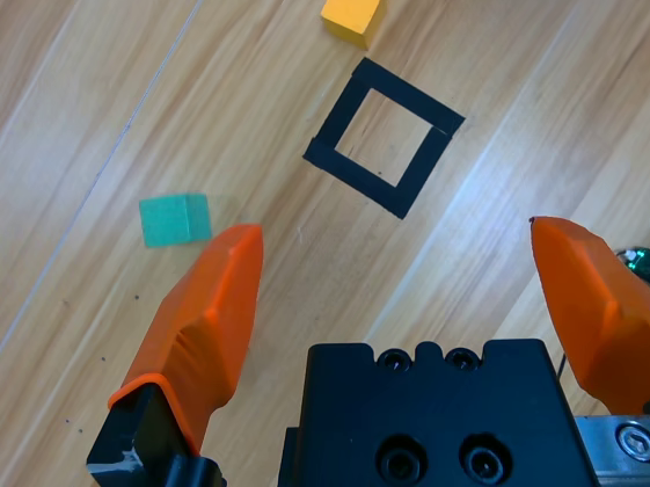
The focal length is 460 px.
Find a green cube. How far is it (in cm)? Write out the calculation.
Position in the image: (174, 219)
Edges: (141, 224), (209, 214)
Apparent size = sqrt((209 - 141)^2 + (224 - 214)^2) = 69 px
Real size: about 5.5 cm
Depth = focal length * real size / apparent size = 460 * 5.5 / 69 = 36.7 cm
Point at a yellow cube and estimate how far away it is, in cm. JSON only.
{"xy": [353, 11], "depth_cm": 35.4}
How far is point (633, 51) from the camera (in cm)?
37.4
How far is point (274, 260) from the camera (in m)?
0.402
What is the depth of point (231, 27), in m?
0.402
